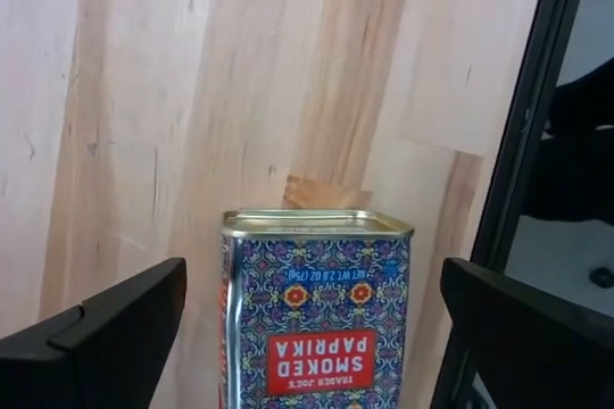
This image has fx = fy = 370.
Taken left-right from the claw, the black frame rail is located 0.102m right.
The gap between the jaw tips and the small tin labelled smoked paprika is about 0.019m.
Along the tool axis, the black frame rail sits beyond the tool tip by 0.075m.
